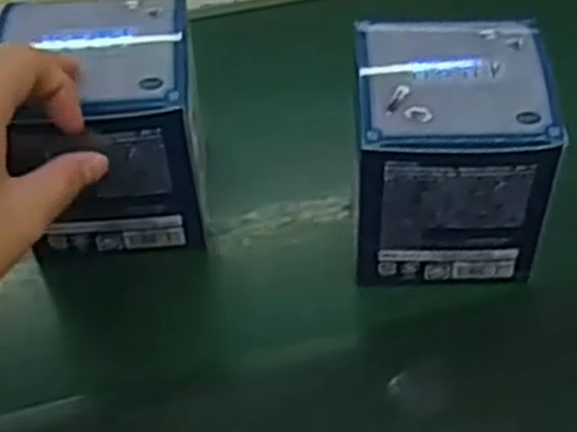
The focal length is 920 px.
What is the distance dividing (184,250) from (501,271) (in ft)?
0.49

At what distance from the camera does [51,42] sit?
0.39 m

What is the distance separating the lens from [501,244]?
402 mm

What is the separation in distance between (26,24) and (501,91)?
0.679ft

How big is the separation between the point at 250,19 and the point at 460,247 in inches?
9.00

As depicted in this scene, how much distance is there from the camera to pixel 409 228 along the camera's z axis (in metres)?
0.40

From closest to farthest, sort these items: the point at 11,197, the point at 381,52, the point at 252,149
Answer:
the point at 11,197, the point at 381,52, the point at 252,149

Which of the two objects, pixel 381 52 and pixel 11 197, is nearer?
pixel 11 197

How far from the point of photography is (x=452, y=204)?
0.38 meters

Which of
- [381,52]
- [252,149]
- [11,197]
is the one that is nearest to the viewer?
[11,197]

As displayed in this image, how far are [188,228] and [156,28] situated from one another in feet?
0.31

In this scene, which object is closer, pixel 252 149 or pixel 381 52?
pixel 381 52

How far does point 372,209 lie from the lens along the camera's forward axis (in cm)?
38.9

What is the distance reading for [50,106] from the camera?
339 mm

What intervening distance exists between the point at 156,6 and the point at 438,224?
15.9 cm

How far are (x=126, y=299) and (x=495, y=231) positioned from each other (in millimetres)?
182

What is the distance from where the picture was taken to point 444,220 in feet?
1.27

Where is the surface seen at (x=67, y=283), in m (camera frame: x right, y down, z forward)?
(-0.106, 0.033, 0.452)

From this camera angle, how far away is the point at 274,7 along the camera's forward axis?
1.849ft

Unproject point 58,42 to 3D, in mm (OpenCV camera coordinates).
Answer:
(-96, -73, 391)

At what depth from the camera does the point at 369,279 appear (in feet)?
1.39

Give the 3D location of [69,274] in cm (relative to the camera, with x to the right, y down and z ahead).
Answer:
(-10.5, 2.8, 44.9)

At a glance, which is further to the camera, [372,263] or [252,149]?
[252,149]
